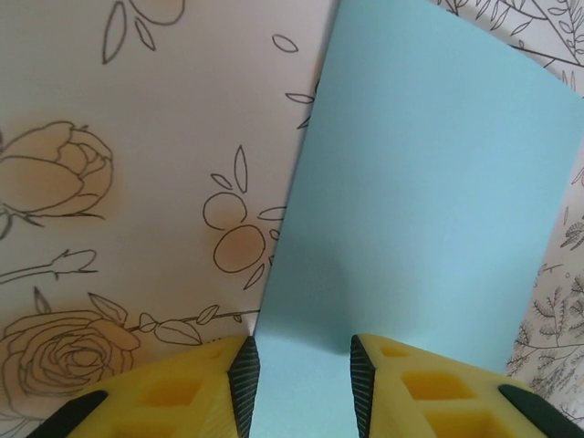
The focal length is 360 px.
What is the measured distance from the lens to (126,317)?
0.248ft

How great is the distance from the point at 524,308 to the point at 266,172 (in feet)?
0.46

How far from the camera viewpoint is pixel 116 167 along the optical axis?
0.217 feet

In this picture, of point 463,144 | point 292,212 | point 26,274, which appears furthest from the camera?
point 463,144

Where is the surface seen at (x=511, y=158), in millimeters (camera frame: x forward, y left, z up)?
(119, -73, 21)

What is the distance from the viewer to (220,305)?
0.279 ft

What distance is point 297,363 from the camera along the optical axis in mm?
102

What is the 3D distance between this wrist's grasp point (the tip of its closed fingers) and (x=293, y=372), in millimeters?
13

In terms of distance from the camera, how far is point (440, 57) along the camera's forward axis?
0.09m

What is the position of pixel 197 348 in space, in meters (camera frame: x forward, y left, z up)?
(0.082, 0.023, -0.030)

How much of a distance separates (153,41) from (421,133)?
0.229ft

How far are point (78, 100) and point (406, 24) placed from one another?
7.4 cm

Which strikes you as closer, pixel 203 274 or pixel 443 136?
pixel 203 274

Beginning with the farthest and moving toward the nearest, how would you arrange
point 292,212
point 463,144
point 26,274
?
point 463,144, point 292,212, point 26,274

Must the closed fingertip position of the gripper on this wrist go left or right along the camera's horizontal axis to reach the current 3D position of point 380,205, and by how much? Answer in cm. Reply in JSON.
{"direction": "right", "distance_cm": 2.2}

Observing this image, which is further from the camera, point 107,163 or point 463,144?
point 463,144

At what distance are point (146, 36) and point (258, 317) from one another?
0.218ft

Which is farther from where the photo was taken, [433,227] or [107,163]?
[433,227]

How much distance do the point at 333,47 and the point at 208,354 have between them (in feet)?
0.24

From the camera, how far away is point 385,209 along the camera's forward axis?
100mm

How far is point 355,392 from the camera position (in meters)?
0.09

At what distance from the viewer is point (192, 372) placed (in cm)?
7.0

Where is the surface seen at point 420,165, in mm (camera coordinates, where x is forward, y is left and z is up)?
(101, -36, 15)

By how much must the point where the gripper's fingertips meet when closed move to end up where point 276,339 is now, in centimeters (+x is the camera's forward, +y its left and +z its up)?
(0.2, 0.7, 0.2)

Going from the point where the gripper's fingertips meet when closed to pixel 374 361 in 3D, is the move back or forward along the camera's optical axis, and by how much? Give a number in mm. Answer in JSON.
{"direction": "back", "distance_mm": 21}

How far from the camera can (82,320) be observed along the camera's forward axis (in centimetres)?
7.2
